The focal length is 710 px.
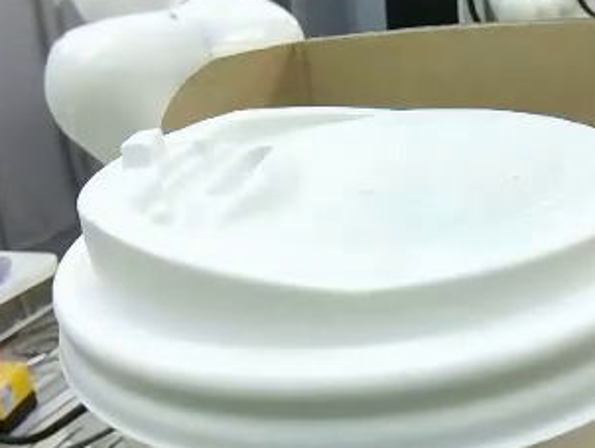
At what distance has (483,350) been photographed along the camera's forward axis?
0.06m

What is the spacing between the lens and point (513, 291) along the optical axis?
0.07 metres

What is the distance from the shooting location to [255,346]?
0.07m

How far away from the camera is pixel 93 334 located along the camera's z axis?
0.08 metres

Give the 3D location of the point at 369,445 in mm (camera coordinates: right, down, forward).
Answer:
(6, 20, 64)

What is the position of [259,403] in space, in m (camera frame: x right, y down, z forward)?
(-0.004, 0.017, 0.066)

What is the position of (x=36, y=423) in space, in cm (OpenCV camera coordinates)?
(-29.5, 21.6, 74.6)

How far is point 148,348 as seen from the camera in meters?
0.07

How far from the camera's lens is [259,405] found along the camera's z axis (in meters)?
0.07

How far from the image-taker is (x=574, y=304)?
0.07m

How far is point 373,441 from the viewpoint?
0.06 metres

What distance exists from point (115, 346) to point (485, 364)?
0.04m

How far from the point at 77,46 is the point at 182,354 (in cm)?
54.6

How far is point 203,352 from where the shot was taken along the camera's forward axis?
0.07 meters
